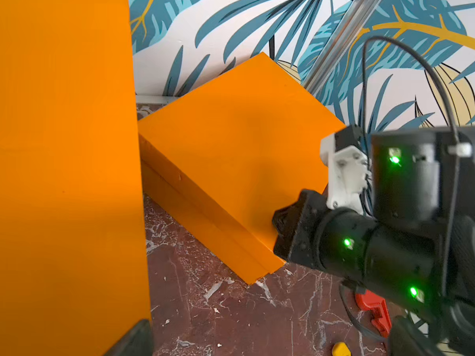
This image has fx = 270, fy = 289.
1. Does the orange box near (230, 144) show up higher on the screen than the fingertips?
Yes.
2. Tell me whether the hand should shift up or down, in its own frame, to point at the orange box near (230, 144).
Down.
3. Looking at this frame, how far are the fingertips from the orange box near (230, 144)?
0.310 m.
